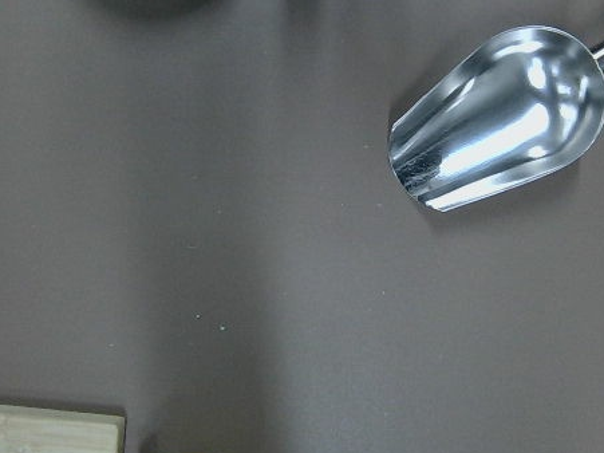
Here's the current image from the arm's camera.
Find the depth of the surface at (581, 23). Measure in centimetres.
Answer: Approx. 42.3 centimetres.
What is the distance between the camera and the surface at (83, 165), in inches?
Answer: Approx. 17.7 inches.
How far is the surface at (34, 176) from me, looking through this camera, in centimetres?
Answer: Approx. 45.2 centimetres.
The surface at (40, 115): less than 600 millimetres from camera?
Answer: Yes.
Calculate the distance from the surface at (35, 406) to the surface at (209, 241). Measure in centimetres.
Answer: Approx. 17.0 centimetres.
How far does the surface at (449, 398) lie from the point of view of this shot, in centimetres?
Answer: Approx. 43.8 centimetres.
